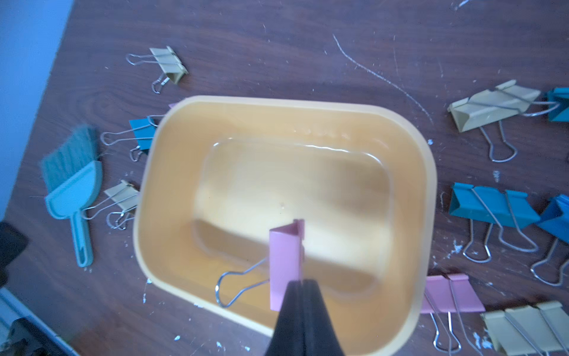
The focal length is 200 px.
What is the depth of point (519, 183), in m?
0.17
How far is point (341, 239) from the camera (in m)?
0.20
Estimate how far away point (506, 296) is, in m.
0.16
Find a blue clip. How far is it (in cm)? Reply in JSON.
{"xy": [481, 204], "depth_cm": 16.3}
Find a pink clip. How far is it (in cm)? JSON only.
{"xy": [285, 236], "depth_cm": 12.1}
